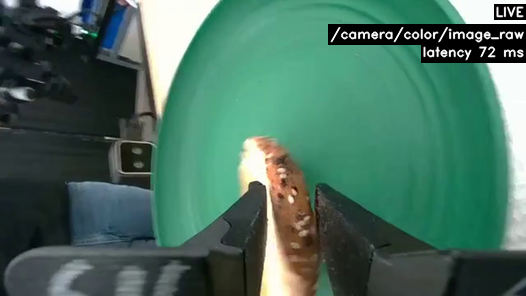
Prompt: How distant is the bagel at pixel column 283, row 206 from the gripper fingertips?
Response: About 13 mm.

